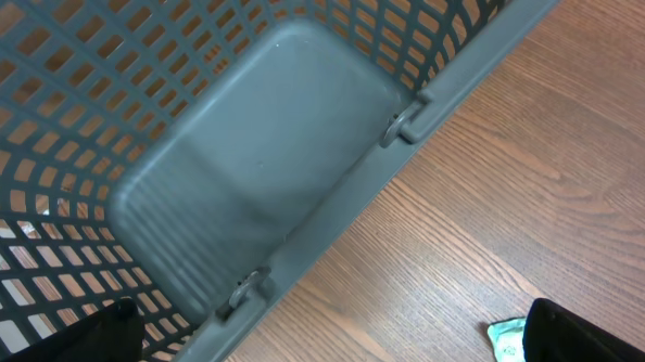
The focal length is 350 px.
**Question:** how much further forward from fingertips to the grey basket at pixel column 282, row 95
In meters, please. A rough figure will do. Reply in plain English.
**Answer:** 0.39 meters along the approach axis.

**Question:** Please say if the grey basket at pixel column 282, row 95 is on the left or right of the tool. Reply in plain English.
**Answer:** Left, judging by the image.

